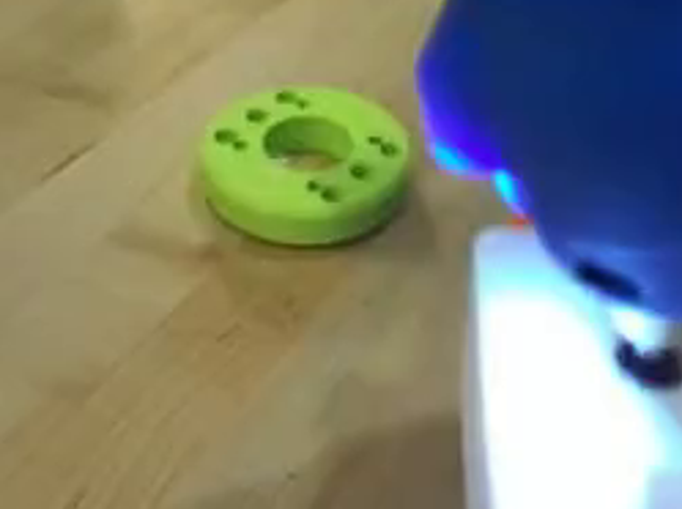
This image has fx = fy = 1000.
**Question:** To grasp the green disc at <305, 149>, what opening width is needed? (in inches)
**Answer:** approx. 3.3 inches

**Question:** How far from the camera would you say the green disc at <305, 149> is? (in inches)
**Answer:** approx. 17.3 inches

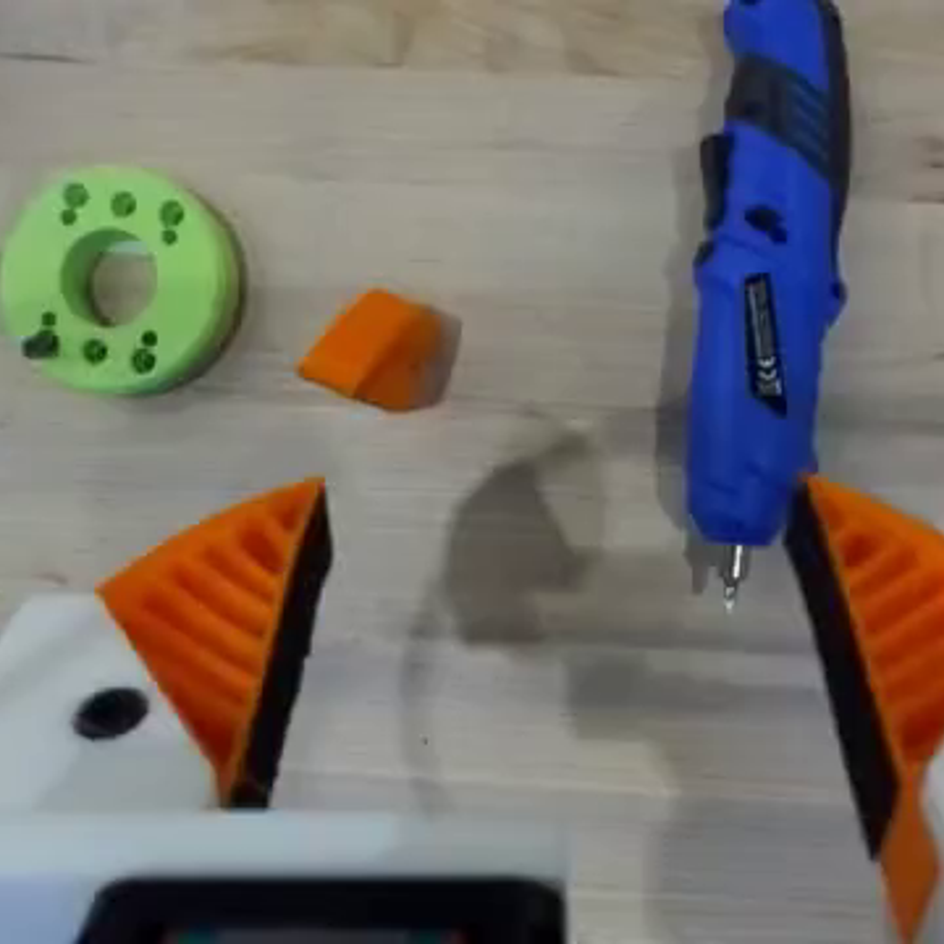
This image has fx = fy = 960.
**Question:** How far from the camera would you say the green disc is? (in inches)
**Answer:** approx. 14.4 inches

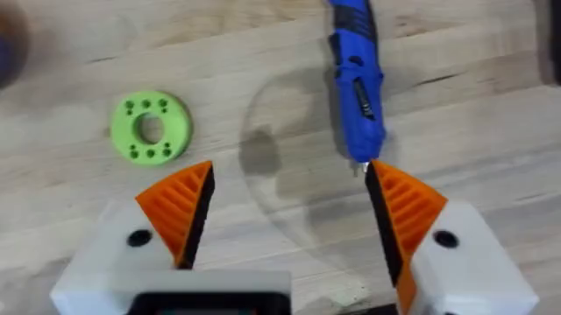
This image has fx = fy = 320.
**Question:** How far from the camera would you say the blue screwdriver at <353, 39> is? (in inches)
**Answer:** approx. 13.8 inches

